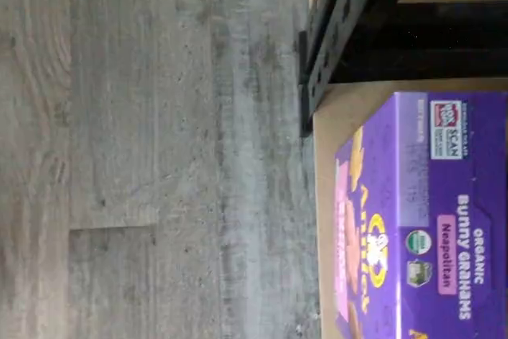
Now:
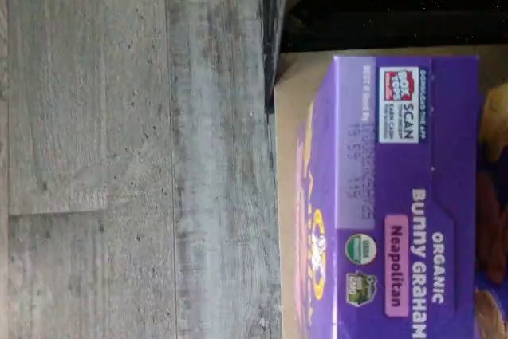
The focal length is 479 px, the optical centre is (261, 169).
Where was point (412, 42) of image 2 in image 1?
[436, 75]
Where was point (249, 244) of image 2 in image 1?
[286, 256]
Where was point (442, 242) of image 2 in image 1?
[481, 236]
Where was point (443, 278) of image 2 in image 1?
[482, 264]
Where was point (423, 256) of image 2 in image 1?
[467, 247]
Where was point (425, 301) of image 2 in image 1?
[469, 282]
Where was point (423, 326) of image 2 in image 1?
[468, 302]
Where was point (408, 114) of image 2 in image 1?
[454, 137]
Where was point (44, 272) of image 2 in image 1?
[101, 280]
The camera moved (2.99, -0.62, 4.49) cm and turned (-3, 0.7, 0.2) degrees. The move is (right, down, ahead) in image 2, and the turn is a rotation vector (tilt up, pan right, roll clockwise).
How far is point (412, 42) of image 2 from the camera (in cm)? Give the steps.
In image 1: (436, 75)
Lens distortion: small
Without the rotation = (436, 75) rotated by (3, -0.7, -0.2) degrees = (431, 49)
Parallax in x = 431 - 412 = 19 px
Pixels from centre = 431 - 261 = 170 px
Depth = (focal length * move right - pixels from centre * move ahead) / parallax = (479 * 2.99 - 170 * 4.49) / 19 = (1432.21 - 763.3) / 19 = 668.91 / 19 = 35.2 cm
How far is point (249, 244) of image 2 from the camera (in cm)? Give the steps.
In image 1: (286, 256)
Lens distortion: small
Without the rotation = (286, 256) rotated by (3, -0.7, -0.2) degrees = (280, 230)
Parallax in x = 280 - 249 = 31 px
Pixels from centre = 280 - 261 = 19 px
Depth = (focal length * move right - pixels from centre * move ahead) / parallax = (479 * 2.99 - 19 * 4.49) / 31 = (1432.21 - 85.31) / 31 = 1346.9 / 31 = 43.4 cm
